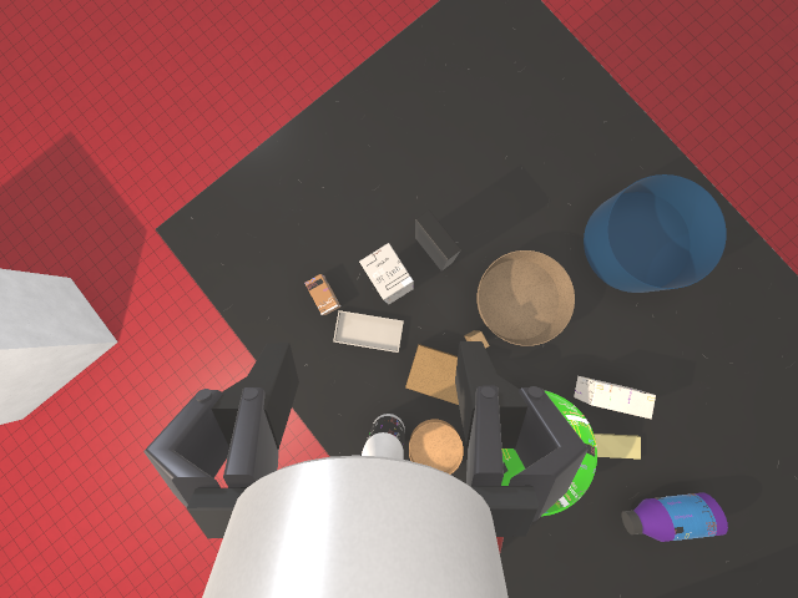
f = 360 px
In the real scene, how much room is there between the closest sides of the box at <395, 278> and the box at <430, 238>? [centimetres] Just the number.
4.9

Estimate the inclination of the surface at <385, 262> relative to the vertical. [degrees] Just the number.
90

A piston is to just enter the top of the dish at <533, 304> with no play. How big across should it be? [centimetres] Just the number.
14.3

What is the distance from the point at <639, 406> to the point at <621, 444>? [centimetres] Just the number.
8.6

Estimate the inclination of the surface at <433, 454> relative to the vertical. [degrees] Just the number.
90

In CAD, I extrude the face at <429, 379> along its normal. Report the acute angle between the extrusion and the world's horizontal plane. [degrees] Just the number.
90

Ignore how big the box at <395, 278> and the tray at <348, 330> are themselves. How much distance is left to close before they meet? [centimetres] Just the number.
2.3

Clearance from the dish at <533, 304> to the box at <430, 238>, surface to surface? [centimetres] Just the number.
4.9

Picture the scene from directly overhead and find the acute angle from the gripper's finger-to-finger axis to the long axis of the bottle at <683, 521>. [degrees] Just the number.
7

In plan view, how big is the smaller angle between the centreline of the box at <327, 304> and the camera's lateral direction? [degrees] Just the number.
61

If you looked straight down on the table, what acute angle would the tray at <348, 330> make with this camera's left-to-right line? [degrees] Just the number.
9

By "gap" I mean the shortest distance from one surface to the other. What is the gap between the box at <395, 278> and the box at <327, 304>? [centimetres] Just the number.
6.8

